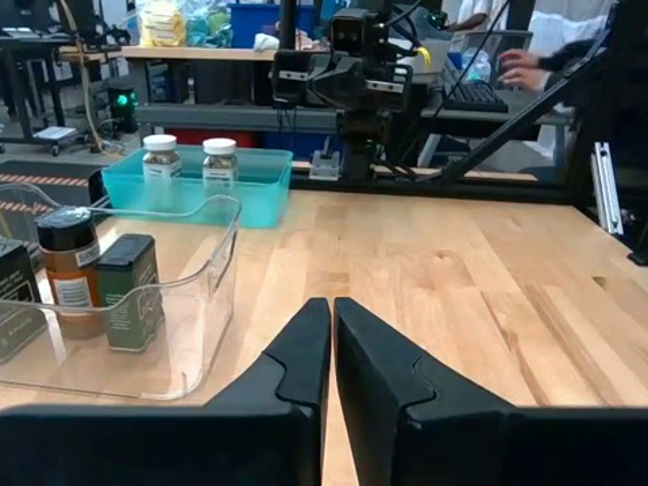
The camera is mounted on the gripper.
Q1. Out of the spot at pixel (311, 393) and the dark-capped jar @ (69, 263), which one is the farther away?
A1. dark-capped jar @ (69, 263)

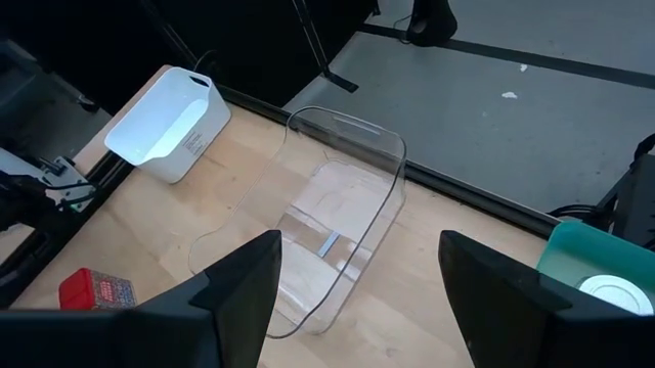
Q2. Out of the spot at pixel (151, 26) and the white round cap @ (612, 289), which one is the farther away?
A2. spot at pixel (151, 26)

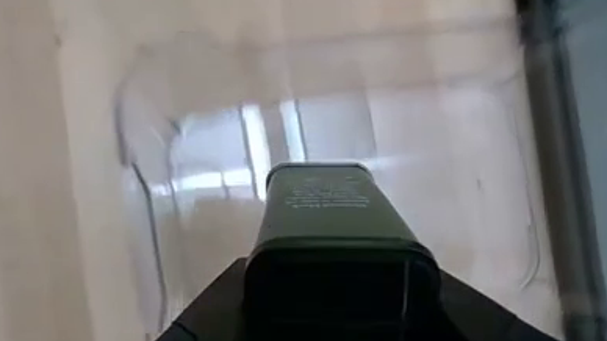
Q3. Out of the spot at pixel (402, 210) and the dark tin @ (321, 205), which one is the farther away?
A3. spot at pixel (402, 210)

